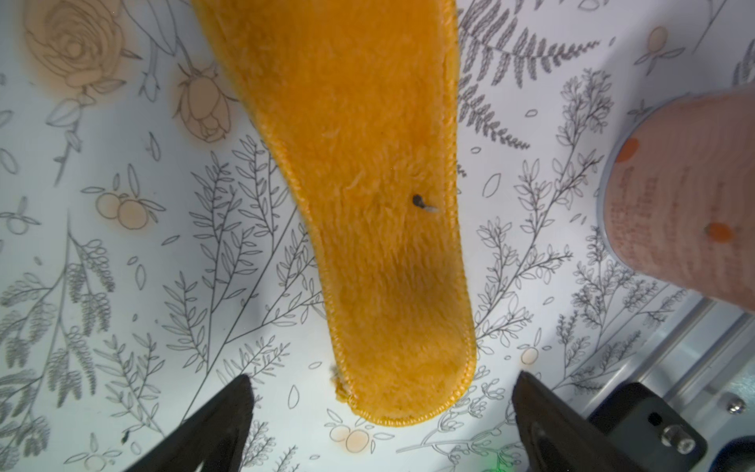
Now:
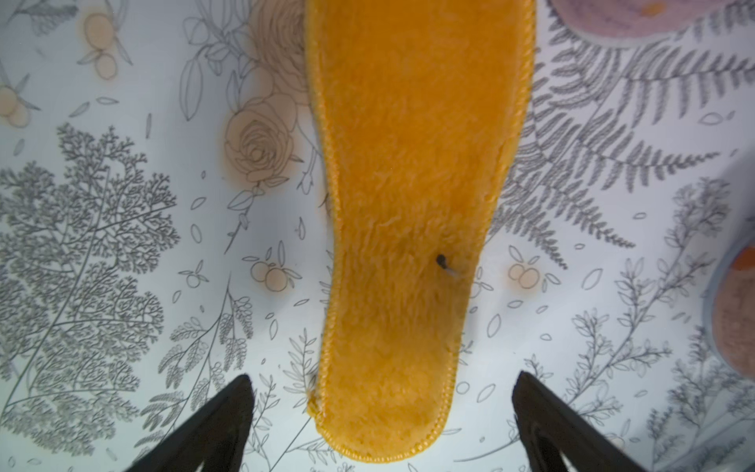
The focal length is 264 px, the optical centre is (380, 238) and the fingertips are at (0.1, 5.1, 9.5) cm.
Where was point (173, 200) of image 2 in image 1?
out of view
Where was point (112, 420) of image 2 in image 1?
out of view
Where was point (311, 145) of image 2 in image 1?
[149, 38]
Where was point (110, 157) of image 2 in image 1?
out of view
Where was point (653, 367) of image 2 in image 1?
[557, 272]
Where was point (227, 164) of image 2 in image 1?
[34, 63]
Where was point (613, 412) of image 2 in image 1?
[525, 323]
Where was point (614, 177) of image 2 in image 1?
[503, 71]
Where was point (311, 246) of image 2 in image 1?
[170, 169]
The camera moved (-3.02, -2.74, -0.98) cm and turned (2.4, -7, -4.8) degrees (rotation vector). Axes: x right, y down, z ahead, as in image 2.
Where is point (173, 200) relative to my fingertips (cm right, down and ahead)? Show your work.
Match in image 1: out of view, so can't triangulate
Estimated depth ≈ 10.8 cm
Right of the camera = (x - centre x) · depth / focal length = (173 - 380) · 10.8 / 264 = -8.5 cm
Down from the camera = (y - centre y) · depth / focal length = (200 - 238) · 10.8 / 264 = -1.6 cm
Offset = (right, down, depth) - fingertips = (-8.5, -1.6, 10.8) - (0.1, 5.1, 9.5) = (-8.6, -6.7, 1.3) cm
Between the fingers? no
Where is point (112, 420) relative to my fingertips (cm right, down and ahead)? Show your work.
Match in image 1: out of view, so can't triangulate
Estimated depth ≈ 12.9 cm
Right of the camera ≈ -13.2 cm
Down from the camera ≈ 8.3 cm
Offset = (right, down, depth) - fingertips = (-13.2, 8.3, 12.9) - (0.1, 5.1, 9.5) = (-13.3, 3.2, 3.4) cm
Between the fingers? no
